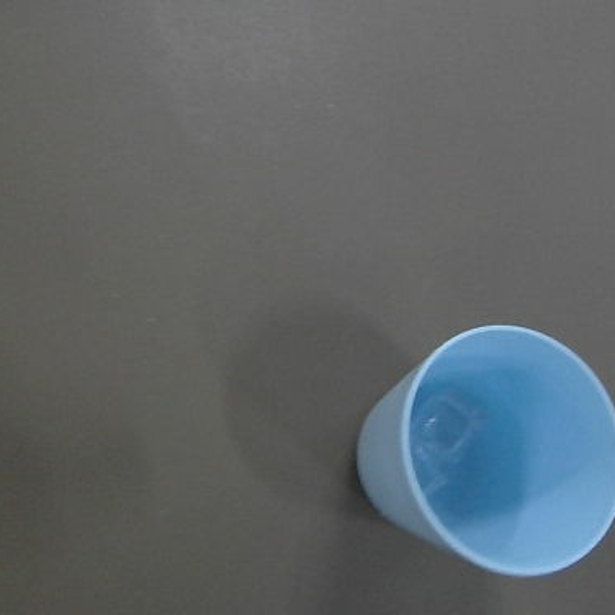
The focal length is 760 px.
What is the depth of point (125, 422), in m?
0.282
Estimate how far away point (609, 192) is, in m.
0.386
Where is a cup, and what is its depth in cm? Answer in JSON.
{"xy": [493, 452], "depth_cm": 29.9}
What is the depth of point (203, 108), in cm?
33.3
